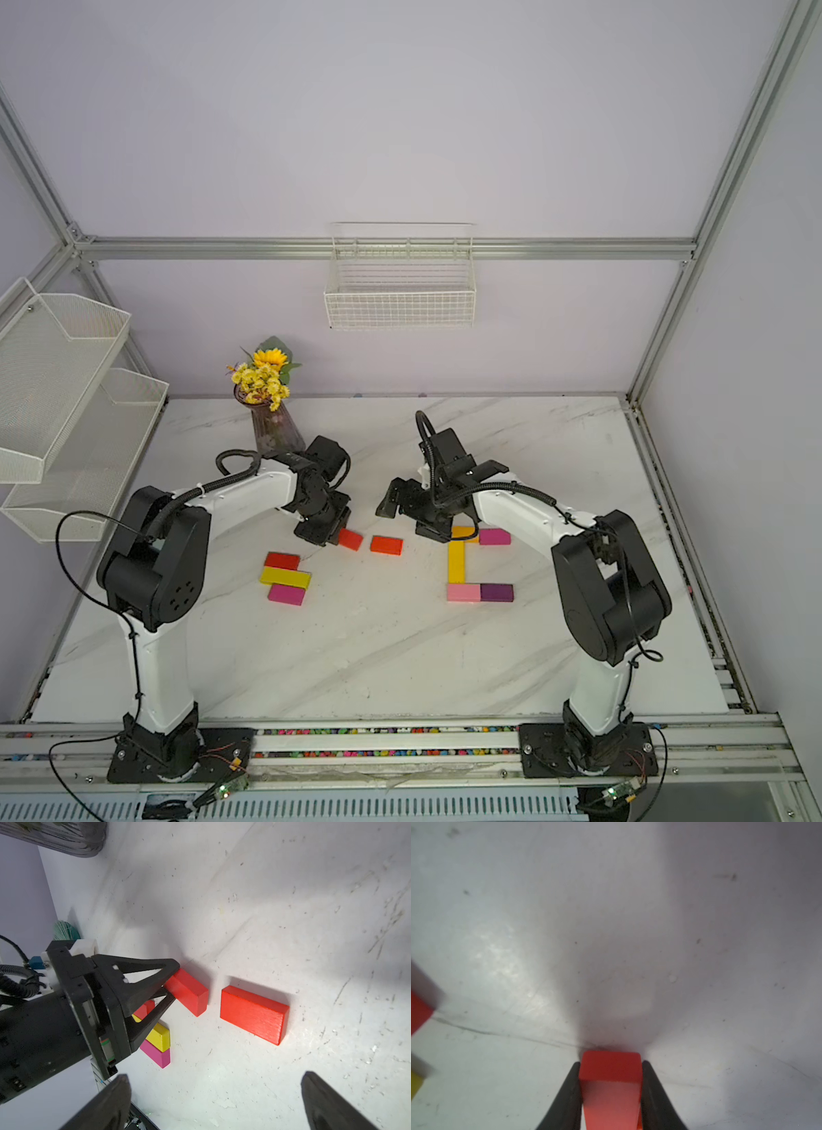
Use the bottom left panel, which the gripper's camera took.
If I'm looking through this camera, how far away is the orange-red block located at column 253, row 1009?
The z-distance from the camera to the orange-red block located at column 253, row 1009 is 6.3 inches.

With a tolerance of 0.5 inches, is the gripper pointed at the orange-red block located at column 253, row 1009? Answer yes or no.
no

